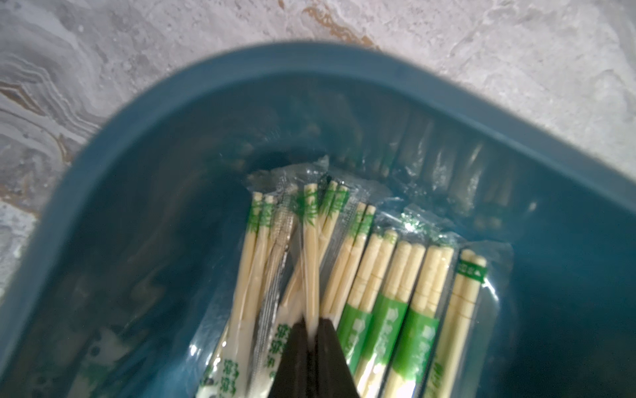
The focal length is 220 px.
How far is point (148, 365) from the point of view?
0.091 metres

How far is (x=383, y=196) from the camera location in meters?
0.099

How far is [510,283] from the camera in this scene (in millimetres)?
97

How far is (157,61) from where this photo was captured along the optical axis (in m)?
0.097

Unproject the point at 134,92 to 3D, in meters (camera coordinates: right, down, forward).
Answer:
(-0.077, -0.046, 0.097)

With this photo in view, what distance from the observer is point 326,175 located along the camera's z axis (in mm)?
98

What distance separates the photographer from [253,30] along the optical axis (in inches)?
3.91

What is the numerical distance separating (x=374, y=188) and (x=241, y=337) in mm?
80

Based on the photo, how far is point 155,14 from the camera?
0.318 ft

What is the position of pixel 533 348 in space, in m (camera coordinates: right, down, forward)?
(0.093, 0.057, 0.093)

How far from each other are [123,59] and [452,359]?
0.185m

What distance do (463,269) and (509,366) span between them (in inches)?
1.77

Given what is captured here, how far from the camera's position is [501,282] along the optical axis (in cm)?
9.7

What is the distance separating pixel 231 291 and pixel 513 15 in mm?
176

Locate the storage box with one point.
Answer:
(241,58)
